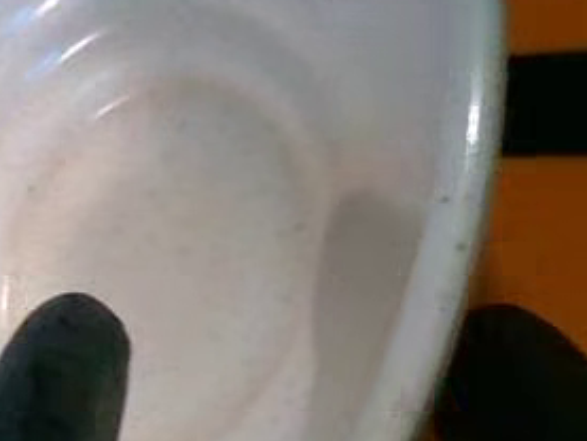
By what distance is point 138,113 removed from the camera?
0.156 m

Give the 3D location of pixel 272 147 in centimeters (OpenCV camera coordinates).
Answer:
(-0.4, -1.2, 13.9)

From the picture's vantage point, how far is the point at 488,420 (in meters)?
0.080

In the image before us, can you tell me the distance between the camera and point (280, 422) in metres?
0.126

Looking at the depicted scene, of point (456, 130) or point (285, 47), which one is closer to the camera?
point (456, 130)

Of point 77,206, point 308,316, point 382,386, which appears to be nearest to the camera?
point 382,386

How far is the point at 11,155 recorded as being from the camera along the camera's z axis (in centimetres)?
16.7

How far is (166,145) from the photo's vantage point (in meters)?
0.151

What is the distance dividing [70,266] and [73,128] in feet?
0.088

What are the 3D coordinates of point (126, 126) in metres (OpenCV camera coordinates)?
(-0.031, -0.017, 0.157)

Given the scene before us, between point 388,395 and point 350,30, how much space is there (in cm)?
6.7

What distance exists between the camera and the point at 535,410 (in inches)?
3.06

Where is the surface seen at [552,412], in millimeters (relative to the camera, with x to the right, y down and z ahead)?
(22, 17, 77)

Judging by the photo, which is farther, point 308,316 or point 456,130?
point 308,316

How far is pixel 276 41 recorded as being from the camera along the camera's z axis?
13.8cm

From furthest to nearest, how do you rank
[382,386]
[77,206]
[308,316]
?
[77,206] → [308,316] → [382,386]

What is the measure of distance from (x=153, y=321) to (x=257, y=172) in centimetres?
3.1

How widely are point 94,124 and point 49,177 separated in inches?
0.56

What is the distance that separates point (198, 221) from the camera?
0.145 m

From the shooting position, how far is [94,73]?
16.1 centimetres

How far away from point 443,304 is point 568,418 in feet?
0.051

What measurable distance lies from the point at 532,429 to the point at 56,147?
114 mm

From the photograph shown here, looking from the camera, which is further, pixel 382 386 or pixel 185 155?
pixel 185 155
